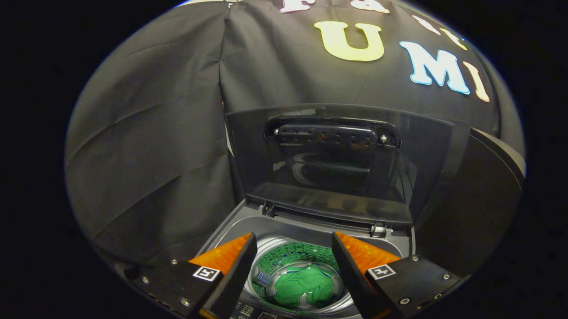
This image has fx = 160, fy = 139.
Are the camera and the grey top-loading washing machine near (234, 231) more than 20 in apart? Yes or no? No
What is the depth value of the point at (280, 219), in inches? 11.5
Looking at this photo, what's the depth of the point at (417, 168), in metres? 0.167
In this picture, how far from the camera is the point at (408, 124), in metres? 0.154
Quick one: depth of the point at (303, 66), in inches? 23.1
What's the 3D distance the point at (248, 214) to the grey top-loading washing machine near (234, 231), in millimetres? 50
